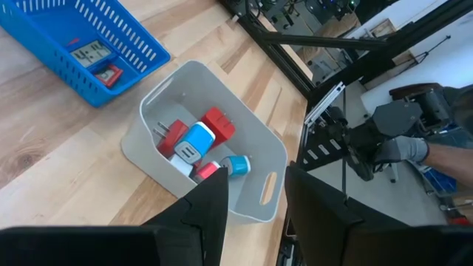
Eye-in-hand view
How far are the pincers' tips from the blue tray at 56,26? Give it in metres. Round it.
0.33 m.
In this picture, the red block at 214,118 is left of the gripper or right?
Left.
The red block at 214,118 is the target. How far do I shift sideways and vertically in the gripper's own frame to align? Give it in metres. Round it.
Left by 0.04 m / down by 0.03 m.
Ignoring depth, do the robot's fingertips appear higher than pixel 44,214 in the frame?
Yes.
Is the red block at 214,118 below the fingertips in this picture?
No.
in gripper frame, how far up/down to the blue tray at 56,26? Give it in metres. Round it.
Up by 0.08 m.
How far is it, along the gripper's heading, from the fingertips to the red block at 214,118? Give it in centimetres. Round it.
22 cm.
